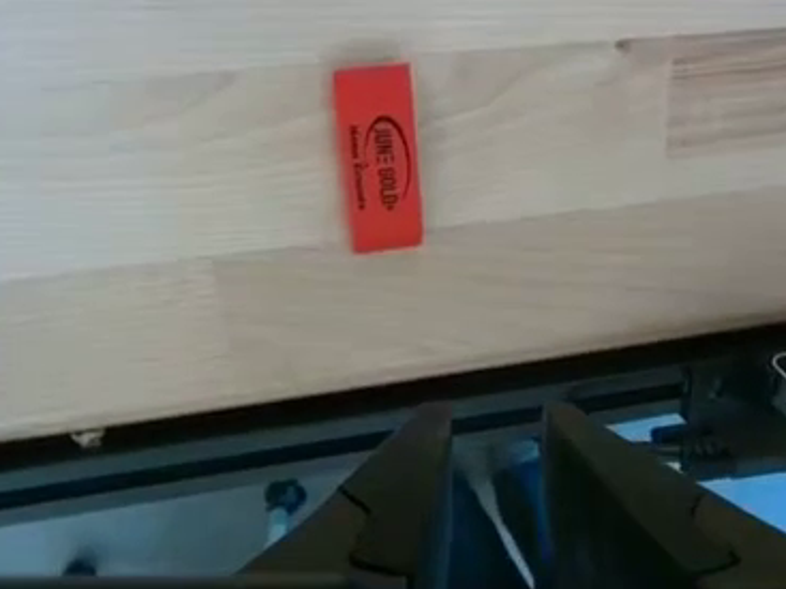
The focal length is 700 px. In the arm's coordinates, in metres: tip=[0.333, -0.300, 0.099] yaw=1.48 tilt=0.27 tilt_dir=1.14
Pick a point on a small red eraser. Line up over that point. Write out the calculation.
Small red eraser: at (371, 88)
Where the gripper would land: (375, 244)
Gap right in the image: about 0.000 m
Gap up in the image: about 0.042 m
Image right, in the arm's axes = (cos(yaw), sin(yaw)) = (cos(1.48), sin(1.48)) = (0.091, 0.996)
Image up, in the arm's axes = (-sin(yaw), cos(yaw)) = (-0.996, 0.091)
Move = gap right * image right + gap up * image up = 0.000 * (0.091, 0.996) + 0.042 * (-0.996, 0.091) = (-0.042, 0.004) m
Target = tip + move = (0.333, -0.300) + (-0.042, 0.004) = (0.291, -0.296) m
Distance to move = sqrt((-0.042)^2 + 0.004^2) = 0.042 m
Lined up before the move (within 0.02 m)? 0.042 >= 0.02, so no
